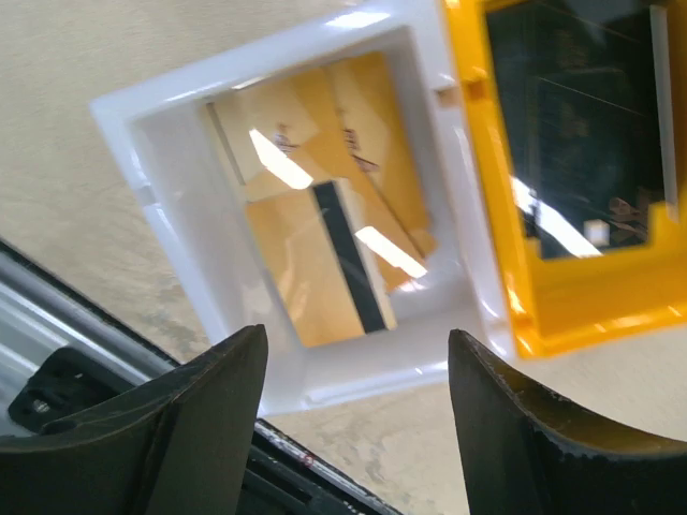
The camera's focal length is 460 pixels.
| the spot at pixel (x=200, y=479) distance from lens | 3.7 inches |
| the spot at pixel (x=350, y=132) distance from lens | 8.3 inches |
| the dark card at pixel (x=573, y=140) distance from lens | 7.8 inches |
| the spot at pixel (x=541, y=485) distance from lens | 2.5 inches |
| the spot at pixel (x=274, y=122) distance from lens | 8.4 inches |
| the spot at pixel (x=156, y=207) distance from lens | 6.8 inches |
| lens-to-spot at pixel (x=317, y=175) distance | 8.6 inches |
